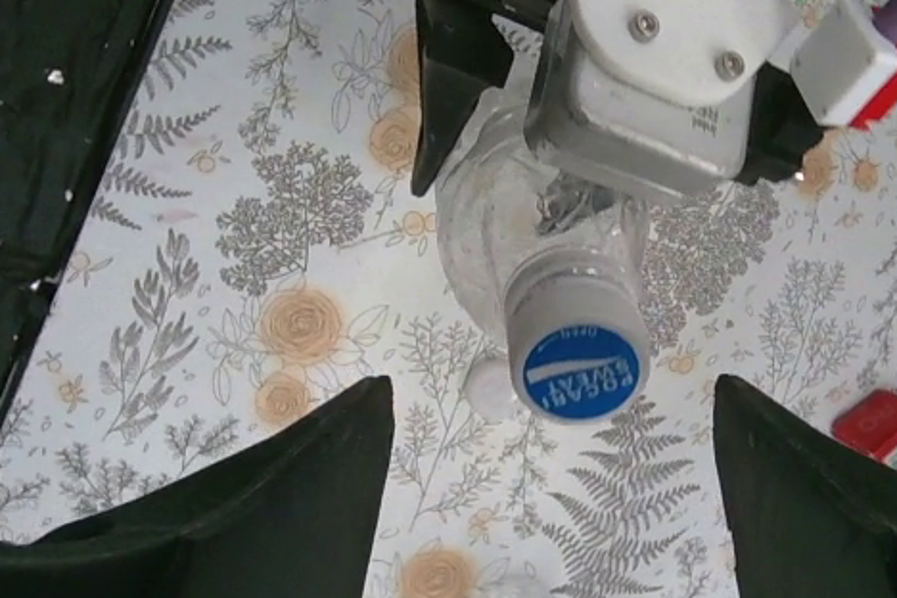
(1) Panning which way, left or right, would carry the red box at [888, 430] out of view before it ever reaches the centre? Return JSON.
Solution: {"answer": "left"}
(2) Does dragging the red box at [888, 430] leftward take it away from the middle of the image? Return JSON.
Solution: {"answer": "no"}
